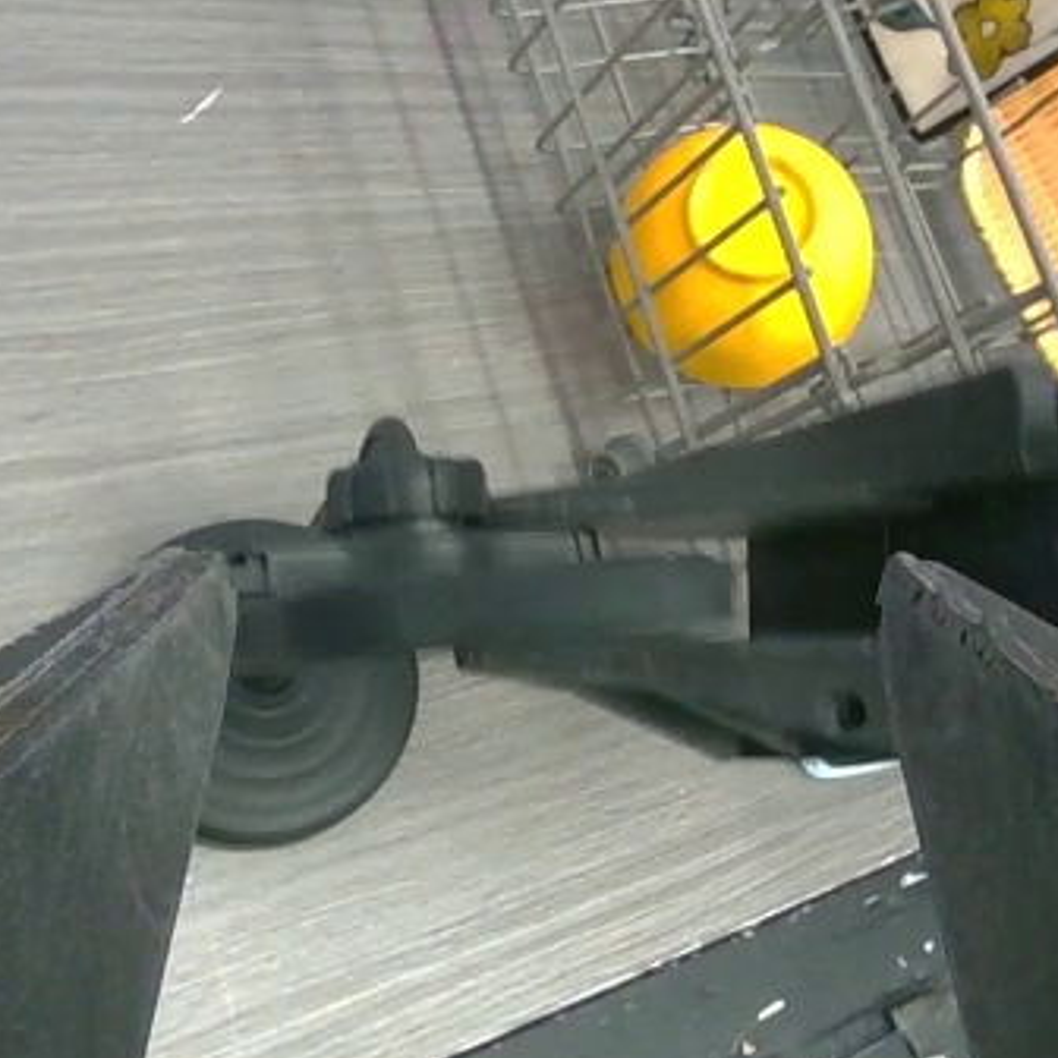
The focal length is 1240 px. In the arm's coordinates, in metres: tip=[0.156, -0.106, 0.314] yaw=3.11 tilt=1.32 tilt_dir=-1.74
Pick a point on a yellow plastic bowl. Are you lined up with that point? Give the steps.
Yellow plastic bowl: at (744, 269)
Going straight down, the gripper lands at: (113, 825)
Offset right in the picture ≈ 0.181 m
Offset up in the picture ≈ 0.197 m
Picture right, in the arm's axes = (cos(yaw), sin(yaw)) = (cos(3.11), sin(3.11)) = (-1.000, 0.032)
Picture up, in the arm's axes = (-sin(yaw), cos(yaw)) = (-0.032, -1.000)
Move = offset right × picture right + offset up × picture up = 0.181 × (-1.000, 0.032) + 0.197 × (-0.032, -1.000) = (-0.187, -0.191) m
New position = tip + move = (0.156, -0.106) + (-0.187, -0.191) = (-0.031, -0.297) m
Length of the move = √((-0.187)² + (-0.191)²) = 0.267 m
Lined up (within 0.02 m)? 0.267 ≥ 0.02, so no
